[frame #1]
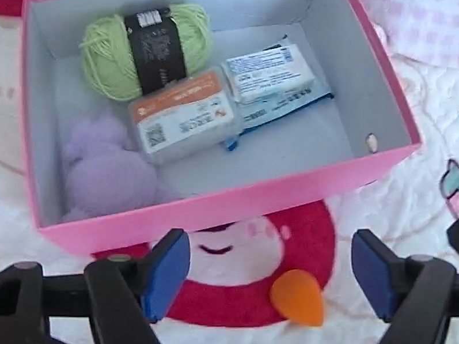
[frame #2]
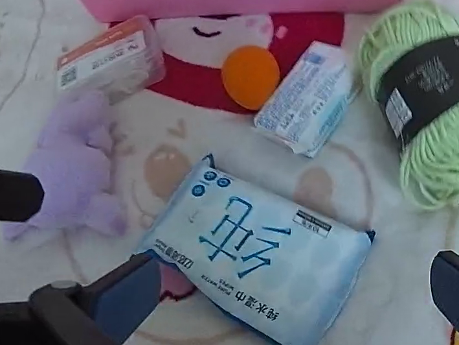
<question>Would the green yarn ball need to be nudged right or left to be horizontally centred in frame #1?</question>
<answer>right</answer>
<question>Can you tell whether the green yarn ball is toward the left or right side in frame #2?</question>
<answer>right</answer>
